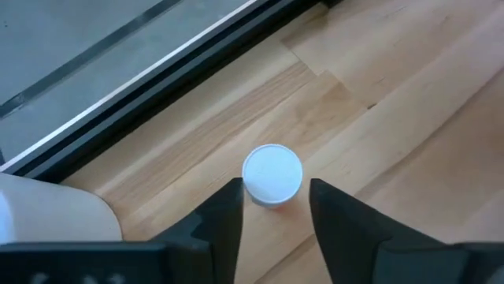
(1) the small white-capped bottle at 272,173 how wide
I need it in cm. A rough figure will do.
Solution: 2 cm or so.
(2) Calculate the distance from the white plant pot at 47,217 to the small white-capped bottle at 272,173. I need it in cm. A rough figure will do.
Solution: They're about 11 cm apart.
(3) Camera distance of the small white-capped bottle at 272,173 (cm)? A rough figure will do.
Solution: That's 9 cm.
